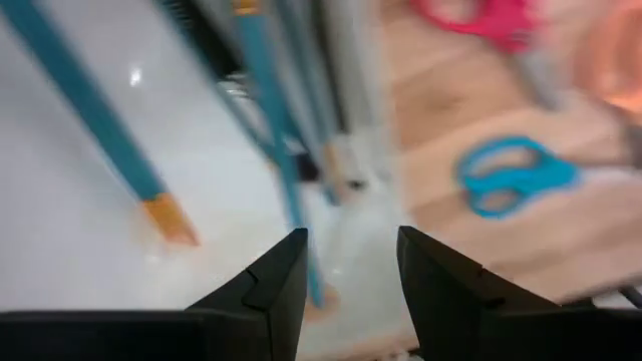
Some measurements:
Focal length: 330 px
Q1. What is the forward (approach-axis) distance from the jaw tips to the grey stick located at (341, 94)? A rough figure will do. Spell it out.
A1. Seven centimetres.

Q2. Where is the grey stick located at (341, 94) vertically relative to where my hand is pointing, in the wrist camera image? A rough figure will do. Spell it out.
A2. Up by four centimetres.

